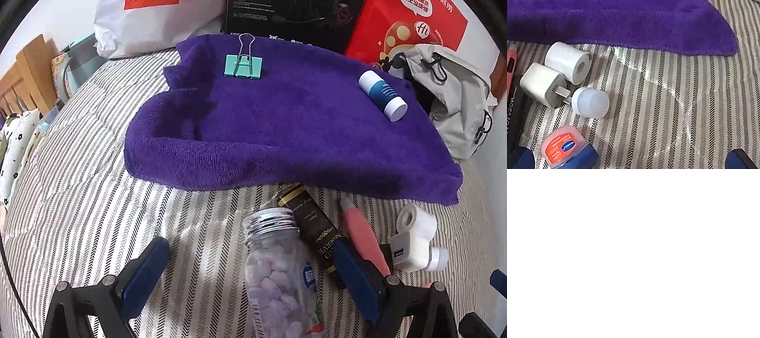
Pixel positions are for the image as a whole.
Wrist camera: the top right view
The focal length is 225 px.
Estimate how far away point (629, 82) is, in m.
0.194
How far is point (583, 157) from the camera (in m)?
0.145
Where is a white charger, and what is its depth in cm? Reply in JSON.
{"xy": [544, 85], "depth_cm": 16.6}
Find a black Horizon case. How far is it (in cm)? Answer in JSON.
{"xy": [509, 121], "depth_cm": 16.6}
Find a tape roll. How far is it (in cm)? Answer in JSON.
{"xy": [568, 61], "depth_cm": 17.5}
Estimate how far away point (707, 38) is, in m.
0.198
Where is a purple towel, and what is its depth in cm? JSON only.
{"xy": [582, 1], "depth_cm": 24.2}
